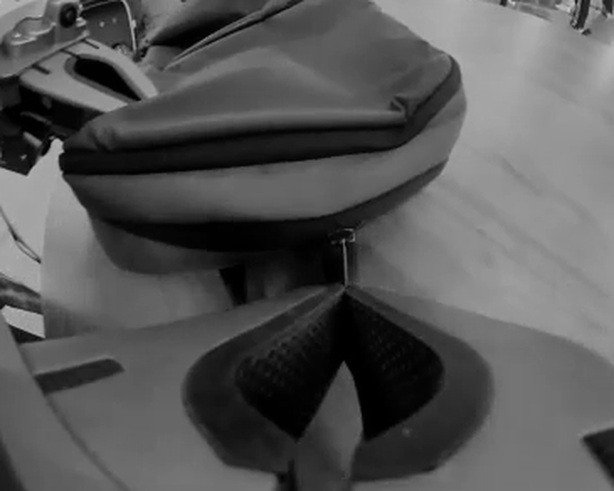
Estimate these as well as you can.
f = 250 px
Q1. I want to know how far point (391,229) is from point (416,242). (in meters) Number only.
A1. 0.018

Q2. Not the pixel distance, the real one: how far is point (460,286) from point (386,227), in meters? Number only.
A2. 0.058

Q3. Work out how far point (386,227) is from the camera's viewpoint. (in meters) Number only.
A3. 0.161

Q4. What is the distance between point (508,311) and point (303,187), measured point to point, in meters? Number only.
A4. 0.134

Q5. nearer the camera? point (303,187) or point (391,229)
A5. point (303,187)

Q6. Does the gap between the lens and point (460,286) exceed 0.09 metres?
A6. yes

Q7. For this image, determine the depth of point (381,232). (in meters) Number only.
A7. 0.161

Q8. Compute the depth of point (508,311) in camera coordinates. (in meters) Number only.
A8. 0.121

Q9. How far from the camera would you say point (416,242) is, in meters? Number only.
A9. 0.153

